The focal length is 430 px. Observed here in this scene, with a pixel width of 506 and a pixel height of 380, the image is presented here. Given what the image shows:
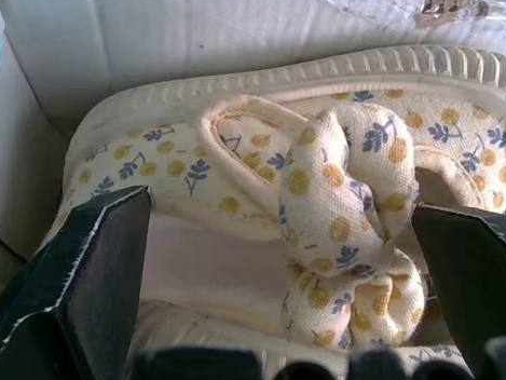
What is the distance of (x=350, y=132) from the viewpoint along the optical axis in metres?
0.098

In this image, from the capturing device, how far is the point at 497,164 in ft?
0.416

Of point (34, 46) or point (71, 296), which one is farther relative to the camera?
point (34, 46)

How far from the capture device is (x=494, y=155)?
12.7cm

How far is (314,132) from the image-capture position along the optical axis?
9.4cm

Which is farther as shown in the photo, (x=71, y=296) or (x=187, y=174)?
(x=187, y=174)

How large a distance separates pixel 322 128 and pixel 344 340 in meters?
0.051

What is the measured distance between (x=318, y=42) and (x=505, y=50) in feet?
0.212

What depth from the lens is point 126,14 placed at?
128 mm

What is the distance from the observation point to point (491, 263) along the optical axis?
0.072 m

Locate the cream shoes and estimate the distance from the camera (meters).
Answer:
[346, 194], 0.090 meters

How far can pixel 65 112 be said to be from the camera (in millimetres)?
162

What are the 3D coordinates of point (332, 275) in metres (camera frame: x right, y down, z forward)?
(0.018, 0.019, 0.096)

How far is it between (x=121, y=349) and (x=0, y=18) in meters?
0.102

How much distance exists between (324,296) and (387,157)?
0.114ft

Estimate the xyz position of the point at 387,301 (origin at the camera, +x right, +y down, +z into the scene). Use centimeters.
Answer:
(3.1, 2.6, 10.0)

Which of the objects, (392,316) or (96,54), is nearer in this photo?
(392,316)

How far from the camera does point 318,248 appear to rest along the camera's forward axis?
91mm
